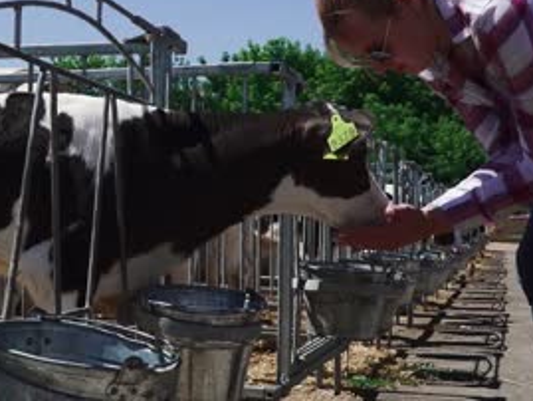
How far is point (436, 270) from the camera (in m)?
8.76
